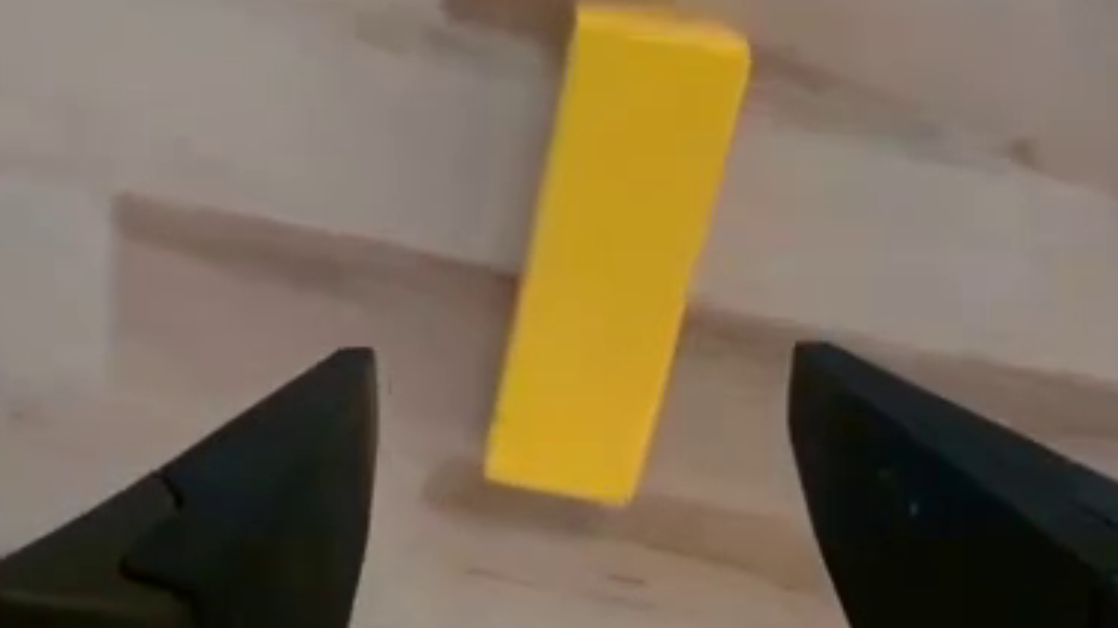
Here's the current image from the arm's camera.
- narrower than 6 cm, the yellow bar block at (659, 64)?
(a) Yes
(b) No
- a
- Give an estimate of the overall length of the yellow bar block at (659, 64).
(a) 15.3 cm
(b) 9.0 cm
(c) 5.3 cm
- b
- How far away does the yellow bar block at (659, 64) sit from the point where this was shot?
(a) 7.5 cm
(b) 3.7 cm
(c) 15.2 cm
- c
